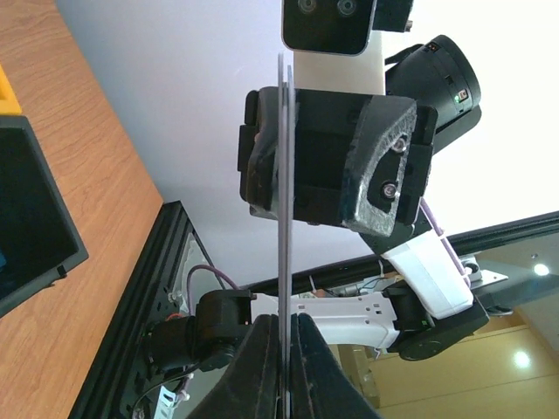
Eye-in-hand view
- Can you tell how far the surface at (229, 100) is from the camera? Reply in plain English.
- Depth: 587 mm.
- how far away is the surface at (459, 176) from the camera in this shot
Reply in plain English.
- The depth is 681 mm.
- Please determine how far apart the surface at (229, 100) and the surface at (420, 120) are. Reply in plain English.
- Around 462 mm.
- Is the surface at (420, 120) in excess of 100 mm from the lens? Yes or no?
- Yes
- Using depth, how far is the surface at (39, 113) from the surface at (37, 337)? Reply in plain English.
- It's about 240 mm.
